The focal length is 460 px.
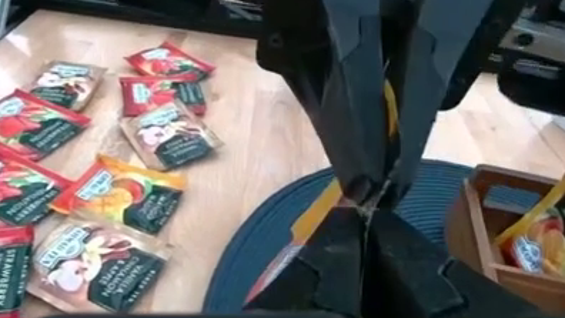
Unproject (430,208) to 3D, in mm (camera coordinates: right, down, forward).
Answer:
(123, 41, 378)

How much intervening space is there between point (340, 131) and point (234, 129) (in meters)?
0.326

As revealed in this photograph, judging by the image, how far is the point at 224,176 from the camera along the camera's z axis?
38.2 centimetres

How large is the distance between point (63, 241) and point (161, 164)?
99 mm

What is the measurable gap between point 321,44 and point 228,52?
0.448m

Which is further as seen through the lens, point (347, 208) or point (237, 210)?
point (237, 210)

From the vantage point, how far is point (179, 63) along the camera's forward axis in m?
0.507

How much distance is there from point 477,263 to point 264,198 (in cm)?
16.3

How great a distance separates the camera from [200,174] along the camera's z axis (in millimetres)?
380

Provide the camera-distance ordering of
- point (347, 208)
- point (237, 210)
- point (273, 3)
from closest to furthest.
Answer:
point (347, 208) → point (273, 3) → point (237, 210)

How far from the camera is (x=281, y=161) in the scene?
407mm

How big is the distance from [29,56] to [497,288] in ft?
1.738

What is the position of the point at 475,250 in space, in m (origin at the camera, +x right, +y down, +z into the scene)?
(0.127, 0.060, 0.297)

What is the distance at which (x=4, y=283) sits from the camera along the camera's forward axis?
10.74 inches

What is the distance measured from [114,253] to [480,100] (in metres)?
0.444

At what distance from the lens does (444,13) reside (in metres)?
0.129

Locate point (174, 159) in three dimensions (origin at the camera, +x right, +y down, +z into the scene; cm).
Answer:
(-8.7, 0.0, 38.5)

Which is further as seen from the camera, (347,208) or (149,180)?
(149,180)

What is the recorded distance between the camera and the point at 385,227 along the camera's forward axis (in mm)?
89

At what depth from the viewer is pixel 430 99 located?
119 millimetres

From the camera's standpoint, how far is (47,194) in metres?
0.336

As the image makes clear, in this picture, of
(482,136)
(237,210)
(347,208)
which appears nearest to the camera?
(347,208)

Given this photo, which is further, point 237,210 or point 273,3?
point 237,210
